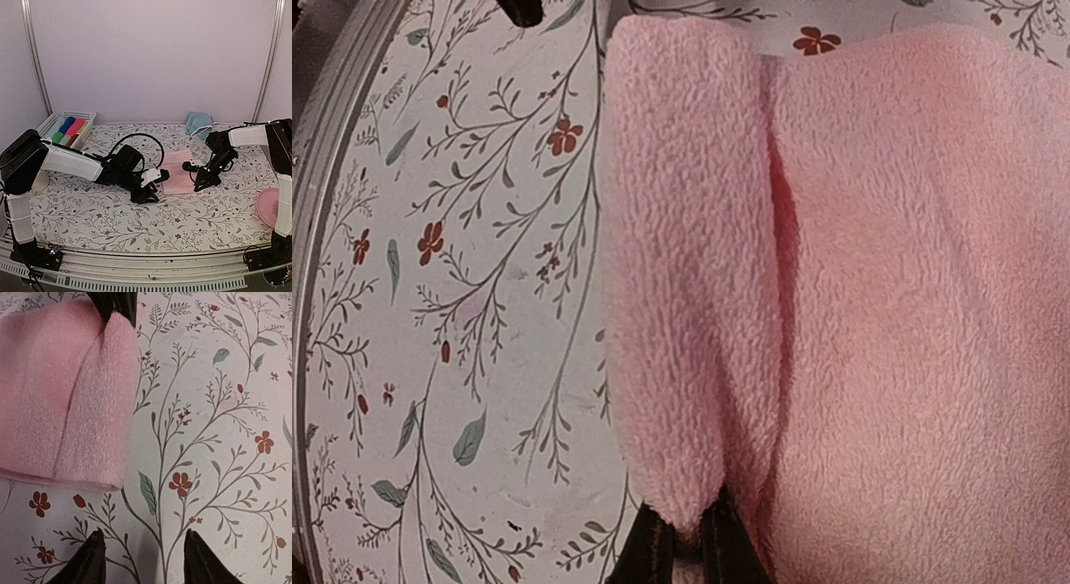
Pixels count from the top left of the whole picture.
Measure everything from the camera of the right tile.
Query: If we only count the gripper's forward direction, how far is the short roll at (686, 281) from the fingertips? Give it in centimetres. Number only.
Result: 1.4
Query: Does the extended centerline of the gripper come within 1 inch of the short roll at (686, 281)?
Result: no
